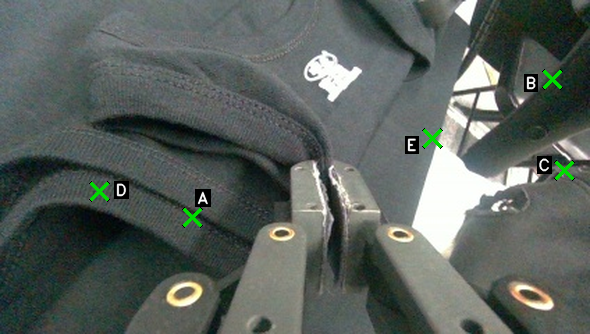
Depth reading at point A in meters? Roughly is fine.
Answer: 0.09
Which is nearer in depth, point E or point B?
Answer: point E
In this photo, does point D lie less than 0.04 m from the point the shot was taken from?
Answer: no
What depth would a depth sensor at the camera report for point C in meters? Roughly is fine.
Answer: 0.75
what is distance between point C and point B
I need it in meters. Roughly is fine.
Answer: 0.55
